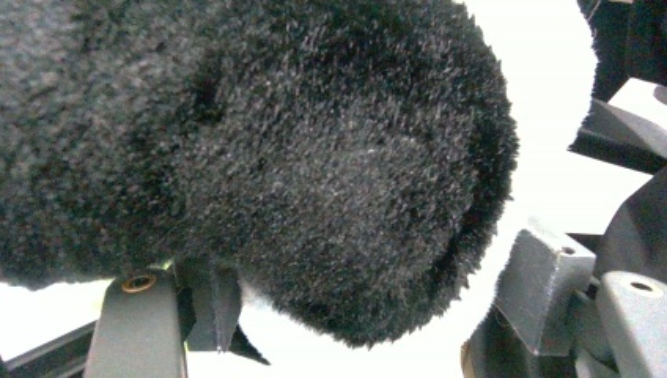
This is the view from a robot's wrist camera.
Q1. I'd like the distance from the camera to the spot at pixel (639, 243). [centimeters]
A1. About 28.4 centimeters.

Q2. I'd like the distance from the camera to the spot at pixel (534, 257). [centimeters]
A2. About 7.3 centimeters.

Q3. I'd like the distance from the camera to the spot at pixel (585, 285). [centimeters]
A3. About 7.0 centimeters.

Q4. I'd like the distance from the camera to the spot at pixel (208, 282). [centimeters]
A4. About 7.0 centimeters.

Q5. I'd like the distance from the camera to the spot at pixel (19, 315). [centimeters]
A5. About 21.9 centimeters.

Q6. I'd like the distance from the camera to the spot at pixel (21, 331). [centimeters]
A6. About 21.4 centimeters.

